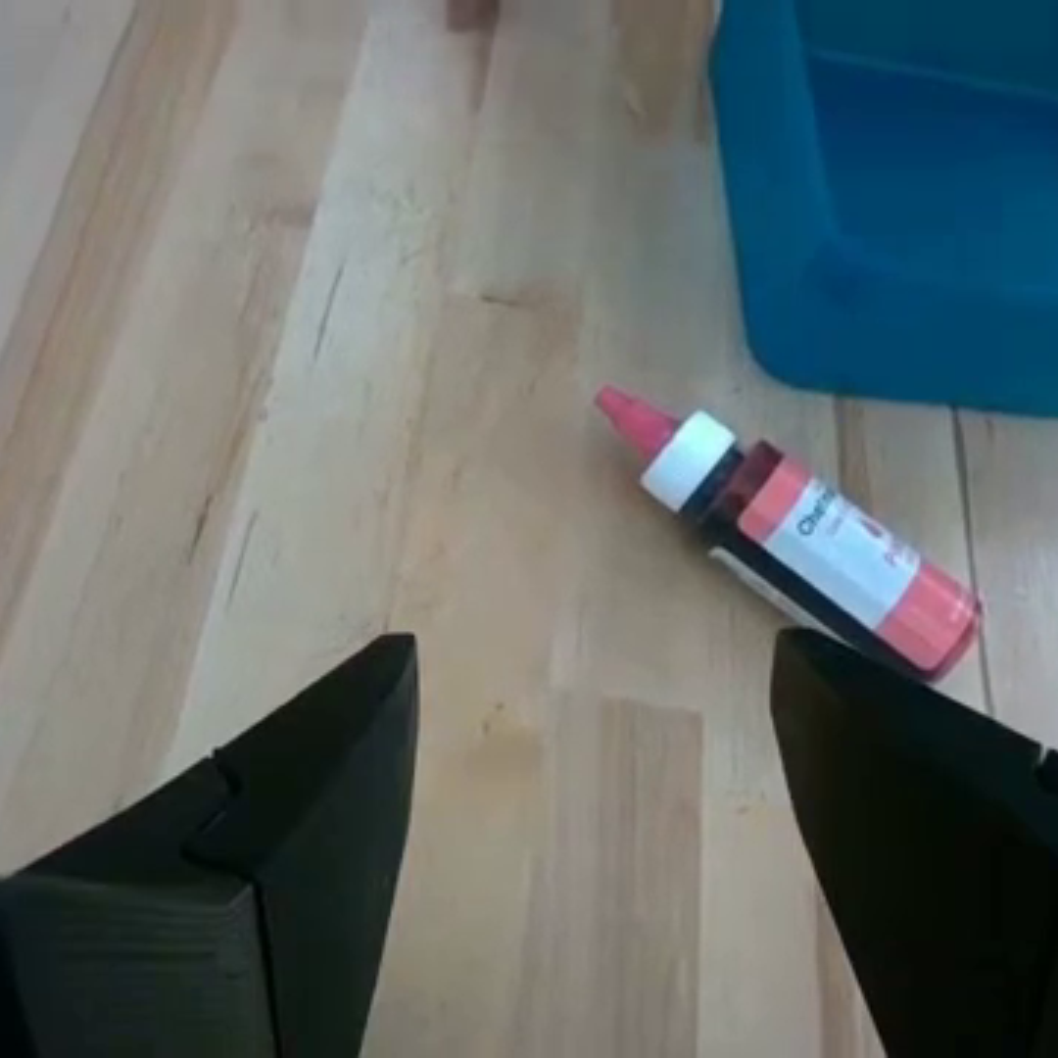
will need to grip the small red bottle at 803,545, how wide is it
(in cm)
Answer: It's about 3.3 cm across.
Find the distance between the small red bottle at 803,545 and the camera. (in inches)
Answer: The depth is 9.9 in.
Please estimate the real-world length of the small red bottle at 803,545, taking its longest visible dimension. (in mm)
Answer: 118 mm end to end.
